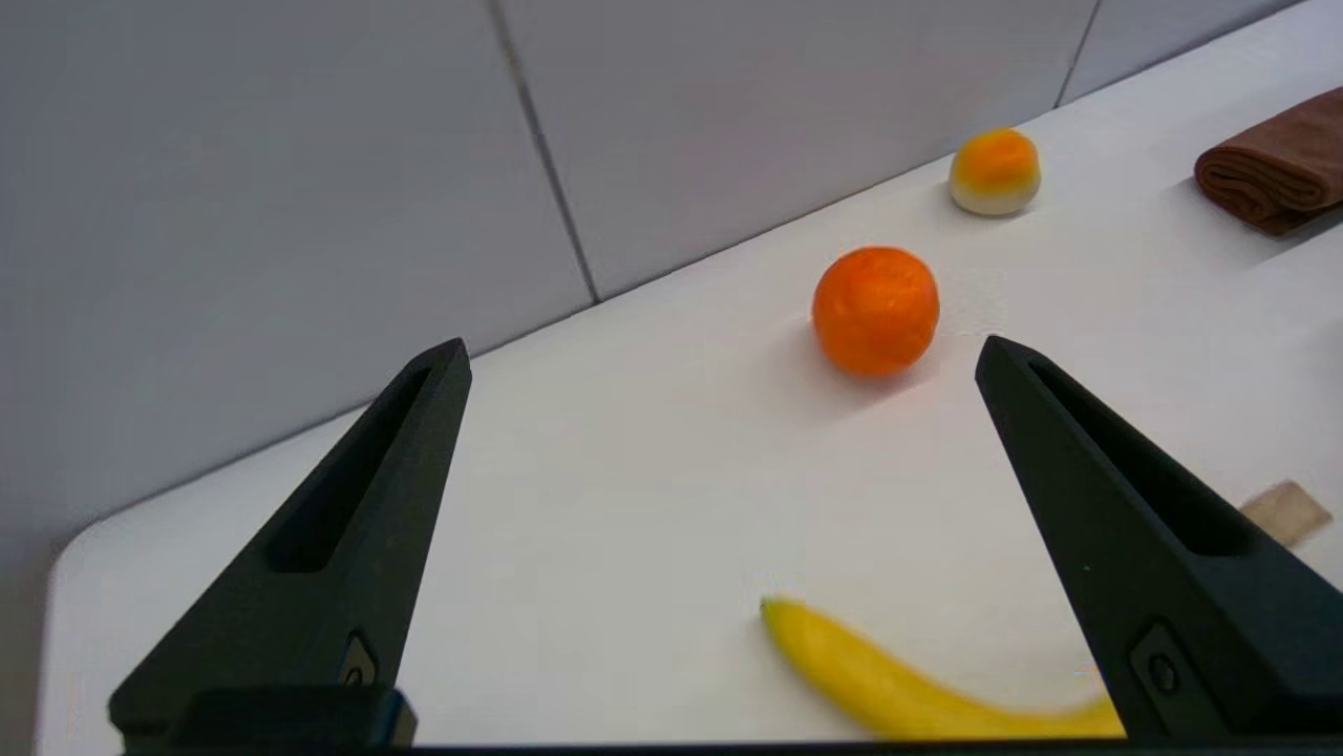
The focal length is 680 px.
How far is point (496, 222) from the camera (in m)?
0.409
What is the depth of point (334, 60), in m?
0.303
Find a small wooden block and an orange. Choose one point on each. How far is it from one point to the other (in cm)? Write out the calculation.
Small wooden block: at (1280, 510), depth ≈ 34.1 cm
Orange: at (874, 306), depth ≈ 38.6 cm
Offset across the image ≈ 22.3 cm
Depth offset = 38.6 − 34.1 = 4.5 cm
Straight-line distance = √(offset across the image² + depth offset²) = √(22.3² + 4.5²) = 22.7 cm
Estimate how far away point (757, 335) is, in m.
0.468
